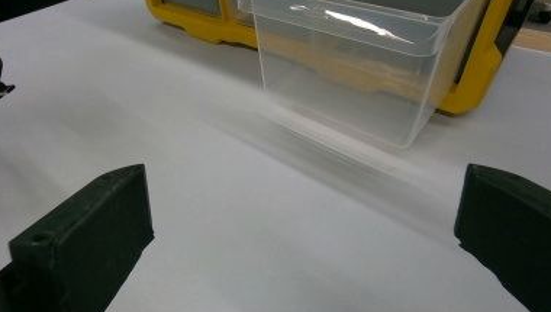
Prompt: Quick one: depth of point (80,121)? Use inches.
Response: 10.8 inches

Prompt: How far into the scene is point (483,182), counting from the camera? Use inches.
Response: 2.9 inches

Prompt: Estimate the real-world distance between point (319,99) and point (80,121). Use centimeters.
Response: 21.1 centimeters

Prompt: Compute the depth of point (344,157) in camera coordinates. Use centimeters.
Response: 21.8 centimeters

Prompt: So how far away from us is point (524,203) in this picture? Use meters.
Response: 0.065 meters

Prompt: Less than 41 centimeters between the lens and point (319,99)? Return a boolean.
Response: true

